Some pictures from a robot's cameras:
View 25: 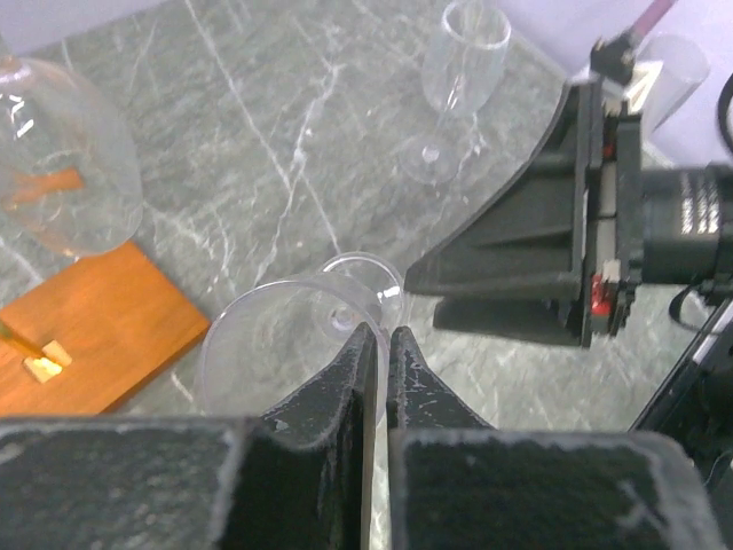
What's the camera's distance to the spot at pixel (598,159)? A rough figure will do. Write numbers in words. Eight inches.
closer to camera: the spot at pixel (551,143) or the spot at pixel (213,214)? The spot at pixel (551,143).
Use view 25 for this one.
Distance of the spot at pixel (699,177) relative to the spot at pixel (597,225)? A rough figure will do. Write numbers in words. Two inches.
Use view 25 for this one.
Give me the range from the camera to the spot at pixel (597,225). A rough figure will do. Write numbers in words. Eight inches.
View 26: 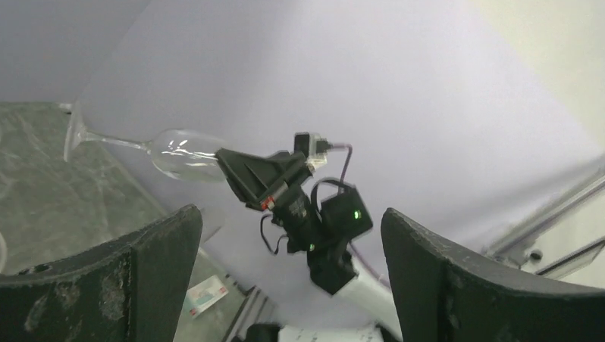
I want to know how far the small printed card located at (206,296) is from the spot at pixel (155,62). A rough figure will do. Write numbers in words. Twenty-three inches.
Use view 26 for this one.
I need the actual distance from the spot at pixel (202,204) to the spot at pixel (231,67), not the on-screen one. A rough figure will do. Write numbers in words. Fourteen inches.
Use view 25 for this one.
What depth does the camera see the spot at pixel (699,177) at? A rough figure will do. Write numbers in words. Eight inches.
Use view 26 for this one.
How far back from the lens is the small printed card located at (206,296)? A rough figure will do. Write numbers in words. Twenty-eight inches.
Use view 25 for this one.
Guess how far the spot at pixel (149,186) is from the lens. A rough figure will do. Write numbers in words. Twenty inches.
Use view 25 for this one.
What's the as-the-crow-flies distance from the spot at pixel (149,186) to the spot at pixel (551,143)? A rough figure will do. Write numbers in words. Sixteen inches.
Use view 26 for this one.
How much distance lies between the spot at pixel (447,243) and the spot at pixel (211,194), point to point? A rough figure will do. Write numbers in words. Thirty-two inches.
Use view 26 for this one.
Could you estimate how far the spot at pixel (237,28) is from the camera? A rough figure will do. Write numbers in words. Thirty inches.
